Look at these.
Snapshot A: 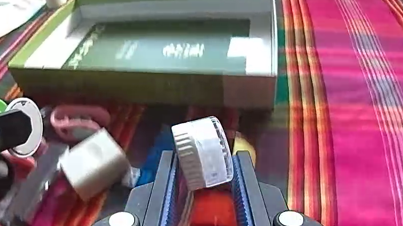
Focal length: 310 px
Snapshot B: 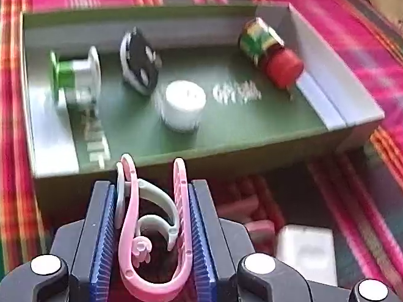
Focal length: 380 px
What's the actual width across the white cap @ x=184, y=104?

2.6 centimeters

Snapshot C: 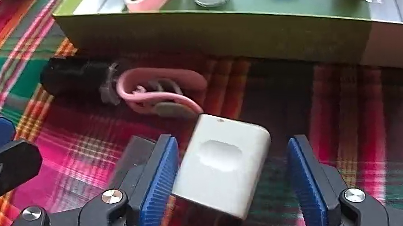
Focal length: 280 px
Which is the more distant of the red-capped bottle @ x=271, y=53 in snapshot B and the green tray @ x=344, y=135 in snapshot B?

the red-capped bottle

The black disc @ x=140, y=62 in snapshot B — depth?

25.8 centimeters

